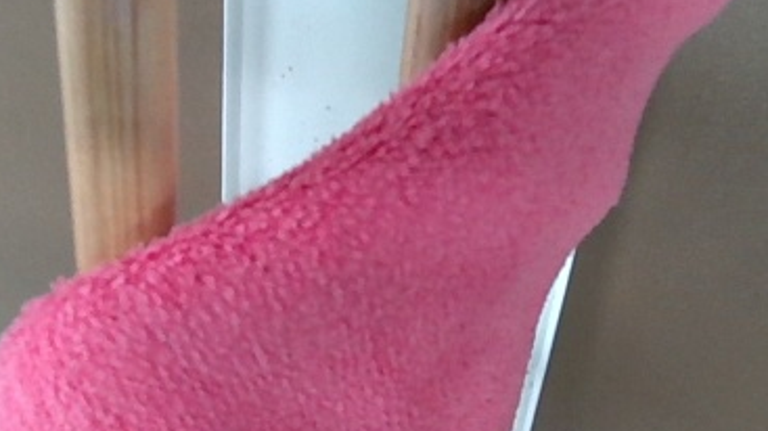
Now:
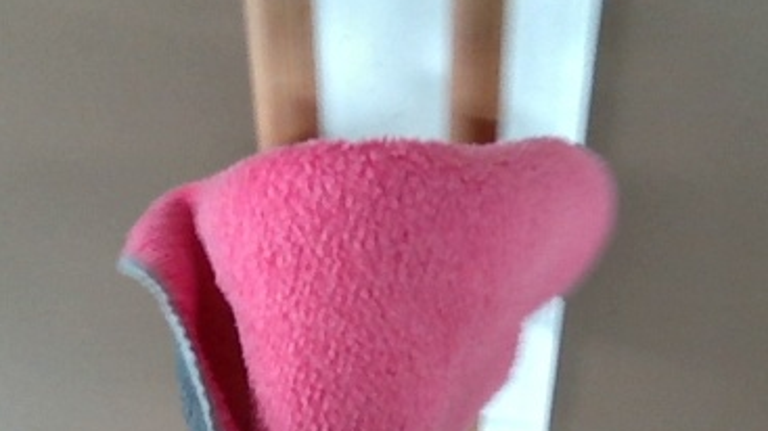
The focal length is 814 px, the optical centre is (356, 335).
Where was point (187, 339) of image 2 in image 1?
moved
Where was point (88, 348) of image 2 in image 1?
out of view
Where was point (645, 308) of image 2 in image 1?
out of view
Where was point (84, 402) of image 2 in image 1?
out of view
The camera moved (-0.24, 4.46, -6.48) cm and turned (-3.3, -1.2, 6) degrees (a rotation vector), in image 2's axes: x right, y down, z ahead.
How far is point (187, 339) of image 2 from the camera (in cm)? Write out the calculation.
Match in image 1: it moved, so can't triangulate
Depth by eye ≈ 14.3 cm
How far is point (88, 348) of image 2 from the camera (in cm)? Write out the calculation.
Match in image 1: out of view, so can't triangulate
Depth by eye ≈ 42.1 cm
